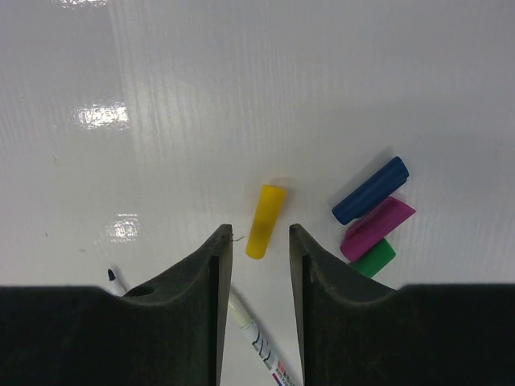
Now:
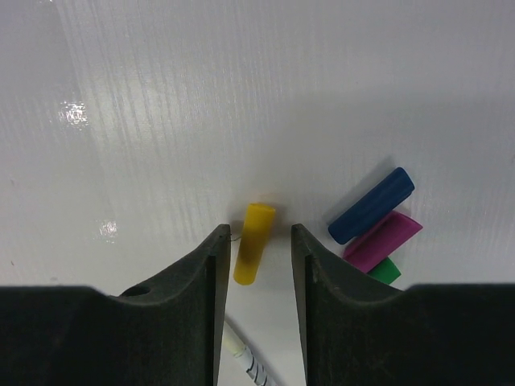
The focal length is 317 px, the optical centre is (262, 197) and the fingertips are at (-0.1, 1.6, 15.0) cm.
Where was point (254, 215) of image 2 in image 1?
[267, 194]
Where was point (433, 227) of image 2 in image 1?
[426, 212]
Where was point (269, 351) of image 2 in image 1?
[274, 326]
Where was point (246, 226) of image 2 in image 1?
[259, 204]
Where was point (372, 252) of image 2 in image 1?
[371, 234]
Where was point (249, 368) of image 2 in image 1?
[254, 341]
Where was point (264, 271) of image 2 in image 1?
[274, 246]
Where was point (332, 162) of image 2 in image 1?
[338, 151]
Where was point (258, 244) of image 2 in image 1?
[269, 221]
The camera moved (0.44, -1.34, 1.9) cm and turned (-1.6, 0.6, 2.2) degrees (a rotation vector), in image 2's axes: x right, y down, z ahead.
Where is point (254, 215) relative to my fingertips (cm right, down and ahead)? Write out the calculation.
In image 1: (267, 194)
Lens distortion: small
With the camera's turn undone = (267, 194) rotated by (1.6, -0.6, -2.2) degrees = (263, 185)
Shift in y = 185 - 215 = -30 px
Pixels from centre = 185 - 197 = -12 px
Depth = (focal length * move down - pixels from centre * move ahead) / shift = (317 * (-1.34) - (-12) * 1.9) / (-30) = (-424.78 - (-22.8)) / (-30) = -401.98 / (-30) = 13.4 cm
Right of the camera = (x - centre x) * depth / focal length = (254 - 262) * 13.4 / 317 = -0.3 cm
Down from the camera = (y - centre y) * depth / focal length = (215 - 197) * 13.4 / 317 = 0.8 cm
Offset = (right, down, depth) - fingertips = (-0.3, 0.8, 13.4) - (-0.1, 1.6, 15.0) = (-0.2, -0.8, -1.6) cm
Would the fingertips close on that exact spot? maybe
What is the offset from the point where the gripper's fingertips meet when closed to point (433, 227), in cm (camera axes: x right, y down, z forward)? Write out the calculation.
In image 1: (426, 212)
Lens distortion: small
With the camera's turn undone = (426, 212) rotated by (1.6, -0.6, -2.2) degrees = (422, 197)
Shift in y = 197 - 227 = -30 px
Pixels from centre = 197 - 197 = 0 px
Depth = (focal length * move down - pixels from centre * move ahead) / shift = (317 * (-1.34) - 0 * 1.9) / (-30) = (-424.78 - 0) / (-30) = -424.78 / (-30) = 14.2 cm
Right of the camera = (x - centre x) * depth / focal length = (433 - 262) * 14.2 / 317 = 7.7 cm
Down from the camera = (y - centre y) * depth / focal length = (227 - 197) * 14.2 / 317 = 1.3 cm
Offset = (right, down, depth) - fingertips = (7.7, 1.3, 14.2) - (-0.1, 1.6, 15.0) = (7.8, -0.3, -0.8) cm
Would the fingertips close on that exact spot? no
